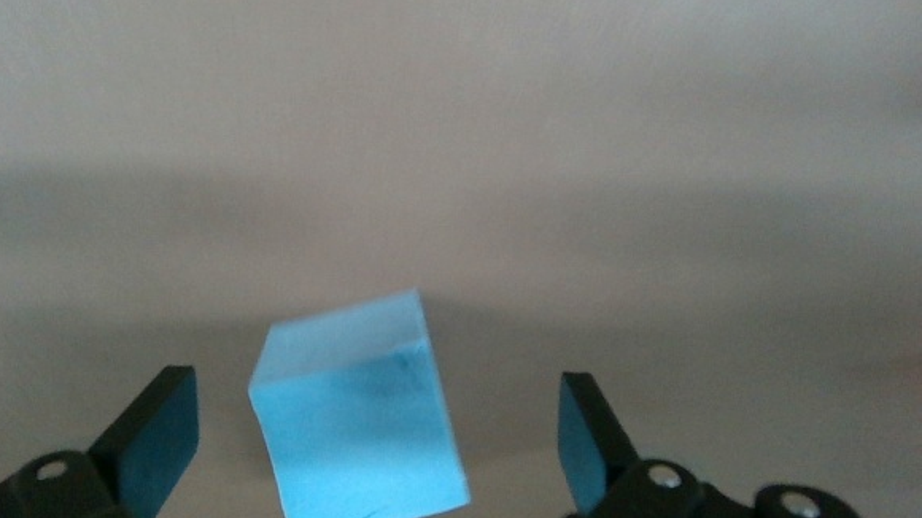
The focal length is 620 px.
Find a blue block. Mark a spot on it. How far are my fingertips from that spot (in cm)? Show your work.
Where the fingertips would meet: pixel (379, 408), depth ≈ 16.4 cm
Blue block: pixel (358, 423), depth ≈ 18.4 cm
Forward = object depth - fingertip depth = 18.4 - 16.4 = 2.0 cm
Right of the fingertips ≈ -0.8 cm
Down from the fingertips ≈ 1.2 cm
Straight-line distance = √(forward² + right² + down²) = √(2.0² + (-0.8)² + 1.2²) = 2.5 cm
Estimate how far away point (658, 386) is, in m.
0.250
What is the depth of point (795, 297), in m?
0.251
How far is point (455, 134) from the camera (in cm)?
23.5
